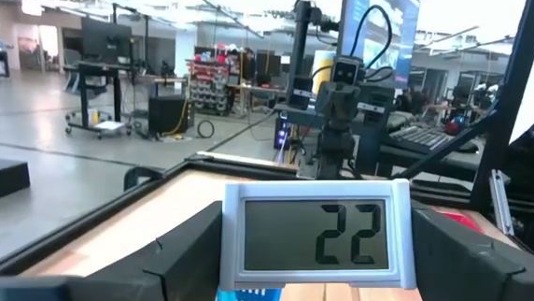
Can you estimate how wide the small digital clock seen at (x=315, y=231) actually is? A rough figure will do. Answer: 31mm, roughly.
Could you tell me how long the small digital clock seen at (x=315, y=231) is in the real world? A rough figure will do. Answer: close to 58mm
